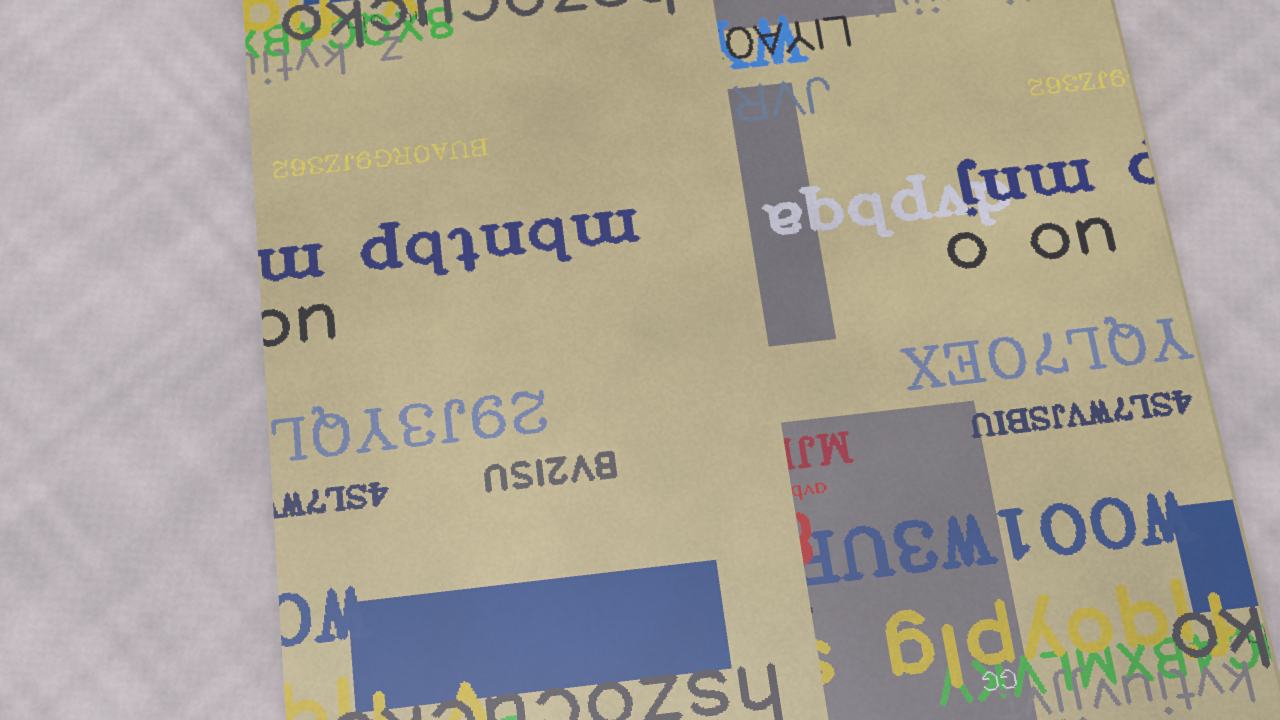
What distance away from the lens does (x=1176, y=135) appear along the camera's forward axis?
49.4 centimetres

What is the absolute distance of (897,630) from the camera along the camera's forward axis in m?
0.430

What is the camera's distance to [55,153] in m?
0.495

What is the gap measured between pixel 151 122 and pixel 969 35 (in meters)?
0.164

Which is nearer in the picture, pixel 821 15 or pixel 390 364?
pixel 390 364

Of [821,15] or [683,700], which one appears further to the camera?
[821,15]

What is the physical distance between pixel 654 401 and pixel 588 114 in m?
0.062

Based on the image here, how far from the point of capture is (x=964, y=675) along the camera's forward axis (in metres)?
0.426

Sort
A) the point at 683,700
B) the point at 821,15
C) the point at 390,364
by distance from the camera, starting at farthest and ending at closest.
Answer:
the point at 821,15, the point at 390,364, the point at 683,700

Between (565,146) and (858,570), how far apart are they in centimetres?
10.2

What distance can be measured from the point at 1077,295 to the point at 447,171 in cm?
12.1

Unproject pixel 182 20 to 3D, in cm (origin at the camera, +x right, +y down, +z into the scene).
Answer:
(-9.4, -7.0, 50.8)

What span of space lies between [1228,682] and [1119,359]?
0.208 feet

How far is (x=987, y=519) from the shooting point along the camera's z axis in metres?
0.438

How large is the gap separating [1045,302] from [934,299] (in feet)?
0.067

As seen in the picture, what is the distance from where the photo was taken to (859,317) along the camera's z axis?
45.6 cm

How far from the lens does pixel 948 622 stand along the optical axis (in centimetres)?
43.0

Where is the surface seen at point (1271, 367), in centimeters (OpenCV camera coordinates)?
(12.0, 0.1, 47.1)

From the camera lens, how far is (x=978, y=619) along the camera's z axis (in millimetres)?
430

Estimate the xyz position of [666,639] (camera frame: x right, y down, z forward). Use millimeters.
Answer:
(5, 49, 429)

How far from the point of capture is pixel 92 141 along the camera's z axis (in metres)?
0.496

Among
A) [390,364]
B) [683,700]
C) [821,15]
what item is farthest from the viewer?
[821,15]
